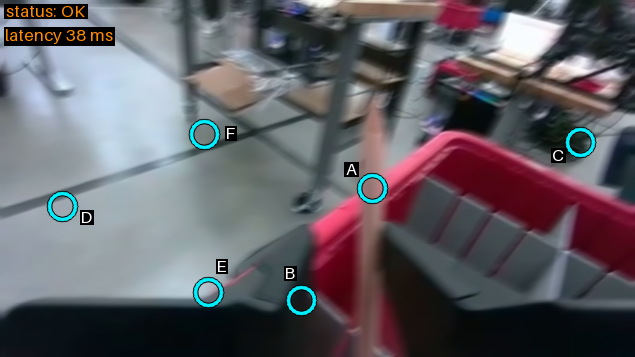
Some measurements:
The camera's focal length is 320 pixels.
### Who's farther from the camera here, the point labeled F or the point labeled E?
the point labeled F

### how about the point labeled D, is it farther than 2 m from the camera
no

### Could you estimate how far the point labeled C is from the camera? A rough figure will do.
2.5 m

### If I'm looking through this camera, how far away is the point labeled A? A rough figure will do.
0.1 m

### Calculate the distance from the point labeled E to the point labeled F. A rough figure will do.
1.2 m

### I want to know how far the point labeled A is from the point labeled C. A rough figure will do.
3.2 m

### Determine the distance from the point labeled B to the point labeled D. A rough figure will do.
1.8 m

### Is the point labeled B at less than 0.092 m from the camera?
yes

